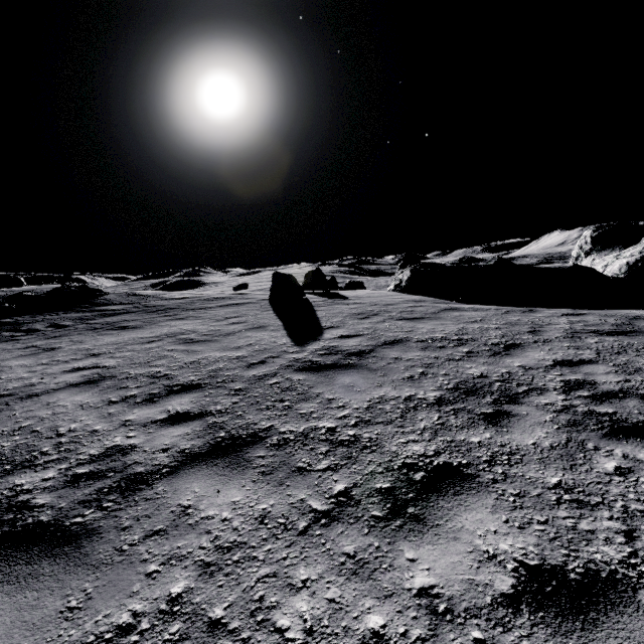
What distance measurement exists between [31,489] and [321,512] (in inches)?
114

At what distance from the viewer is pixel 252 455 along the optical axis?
11.0 feet

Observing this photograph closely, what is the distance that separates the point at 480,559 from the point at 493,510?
467mm

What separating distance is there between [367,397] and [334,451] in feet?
4.15

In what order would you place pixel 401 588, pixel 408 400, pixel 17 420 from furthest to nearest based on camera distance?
pixel 17 420, pixel 408 400, pixel 401 588

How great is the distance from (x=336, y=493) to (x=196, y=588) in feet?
3.83

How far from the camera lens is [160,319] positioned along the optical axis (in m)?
11.8

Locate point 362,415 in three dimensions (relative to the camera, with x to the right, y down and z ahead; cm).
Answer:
(50, 115, 398)

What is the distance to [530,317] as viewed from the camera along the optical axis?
8.14m

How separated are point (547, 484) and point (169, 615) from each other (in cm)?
285

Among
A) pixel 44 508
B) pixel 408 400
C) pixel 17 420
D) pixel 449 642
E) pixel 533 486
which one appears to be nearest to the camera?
pixel 449 642

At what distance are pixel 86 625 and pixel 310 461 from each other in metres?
1.85

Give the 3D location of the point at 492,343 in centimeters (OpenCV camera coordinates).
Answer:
(327, 41, 618)

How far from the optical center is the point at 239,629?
178 cm

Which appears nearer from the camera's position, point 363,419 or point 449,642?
point 449,642

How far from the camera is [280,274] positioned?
1387 cm

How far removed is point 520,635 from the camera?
5.38 ft

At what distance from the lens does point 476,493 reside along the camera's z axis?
2.58 metres

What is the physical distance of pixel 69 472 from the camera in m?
3.35

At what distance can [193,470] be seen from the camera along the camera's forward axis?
320cm

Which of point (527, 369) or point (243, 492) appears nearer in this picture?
point (243, 492)

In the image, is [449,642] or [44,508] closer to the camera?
[449,642]

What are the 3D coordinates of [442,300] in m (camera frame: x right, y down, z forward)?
(4.97, -0.89, 13.31)
